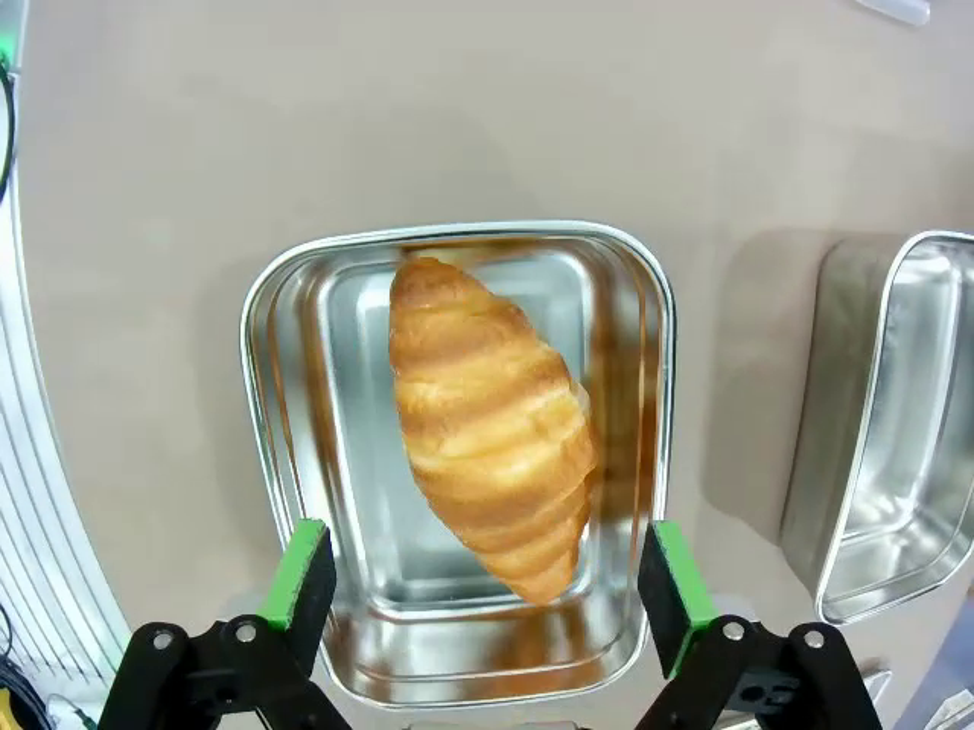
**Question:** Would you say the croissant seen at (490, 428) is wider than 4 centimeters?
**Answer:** yes

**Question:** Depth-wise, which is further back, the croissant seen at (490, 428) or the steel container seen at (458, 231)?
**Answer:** croissant

